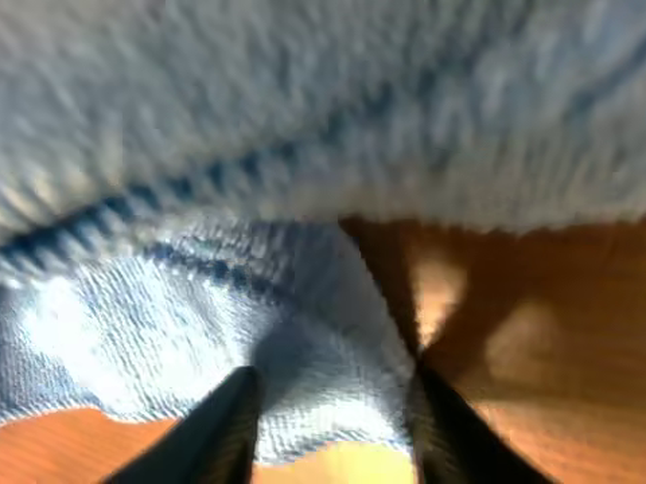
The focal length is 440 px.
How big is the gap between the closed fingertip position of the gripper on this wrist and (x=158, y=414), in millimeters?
53

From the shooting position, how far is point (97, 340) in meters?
0.112

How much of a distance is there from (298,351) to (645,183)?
69 millimetres

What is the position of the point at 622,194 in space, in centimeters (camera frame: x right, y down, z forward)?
(4.6, -0.7, 6.5)

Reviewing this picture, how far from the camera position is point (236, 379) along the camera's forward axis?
89 mm

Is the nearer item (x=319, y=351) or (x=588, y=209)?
(x=588, y=209)

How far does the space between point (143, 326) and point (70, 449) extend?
99 mm

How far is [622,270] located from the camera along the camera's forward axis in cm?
7.1

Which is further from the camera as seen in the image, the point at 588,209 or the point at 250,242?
the point at 250,242

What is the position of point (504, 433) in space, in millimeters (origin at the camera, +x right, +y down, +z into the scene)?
(38, 40, 91)

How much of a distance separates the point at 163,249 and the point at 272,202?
2.9 centimetres

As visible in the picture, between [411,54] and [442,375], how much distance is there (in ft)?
0.208

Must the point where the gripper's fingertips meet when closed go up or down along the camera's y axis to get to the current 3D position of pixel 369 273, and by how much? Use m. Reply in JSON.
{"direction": "up", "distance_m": 0.028}

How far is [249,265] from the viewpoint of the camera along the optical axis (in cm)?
9.0

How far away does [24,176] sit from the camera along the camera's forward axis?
0.087m

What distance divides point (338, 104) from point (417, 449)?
0.070 metres

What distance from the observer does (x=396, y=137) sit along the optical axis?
0.073 meters

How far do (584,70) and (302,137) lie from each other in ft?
0.148

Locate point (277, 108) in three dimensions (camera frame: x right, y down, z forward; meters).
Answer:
(-0.008, -0.023, 0.076)

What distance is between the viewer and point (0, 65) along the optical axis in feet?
0.257

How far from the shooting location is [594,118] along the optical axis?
61 millimetres

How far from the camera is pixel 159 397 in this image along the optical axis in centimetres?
11.5

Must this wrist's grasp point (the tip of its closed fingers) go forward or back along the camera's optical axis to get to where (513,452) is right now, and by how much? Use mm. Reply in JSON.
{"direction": "back", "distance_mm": 31}

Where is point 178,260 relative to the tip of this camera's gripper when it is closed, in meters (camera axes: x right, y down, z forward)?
(-0.034, -0.031, 0.001)
